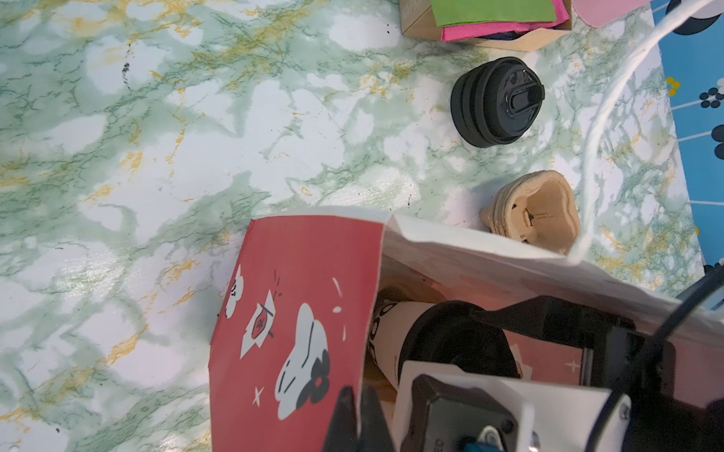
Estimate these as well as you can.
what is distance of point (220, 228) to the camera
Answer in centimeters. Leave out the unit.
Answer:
30.4
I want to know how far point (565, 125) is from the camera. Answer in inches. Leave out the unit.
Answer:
19.0
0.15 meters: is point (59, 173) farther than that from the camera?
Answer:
Yep.
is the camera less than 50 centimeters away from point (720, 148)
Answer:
Nope.
